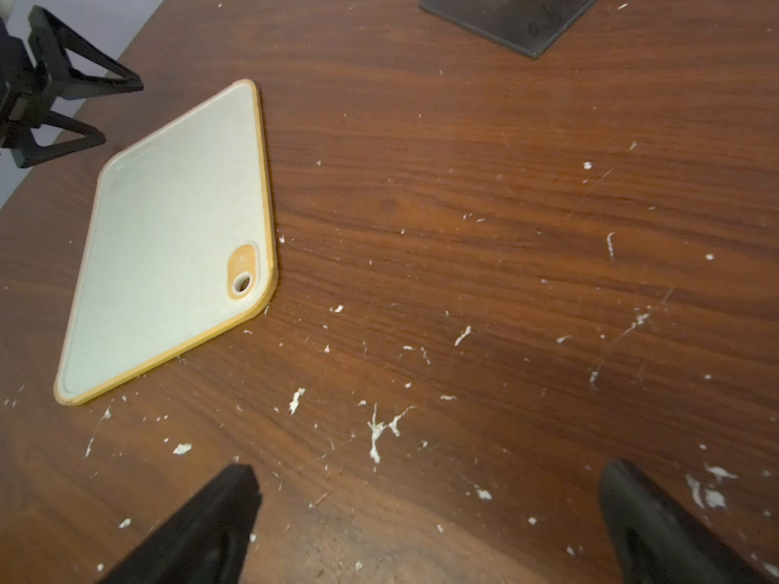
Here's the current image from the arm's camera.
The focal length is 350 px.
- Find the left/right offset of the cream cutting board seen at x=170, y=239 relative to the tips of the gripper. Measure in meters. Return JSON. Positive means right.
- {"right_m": -0.216}
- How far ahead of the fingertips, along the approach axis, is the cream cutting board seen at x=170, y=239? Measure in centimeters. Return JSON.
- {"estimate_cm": 22.8}
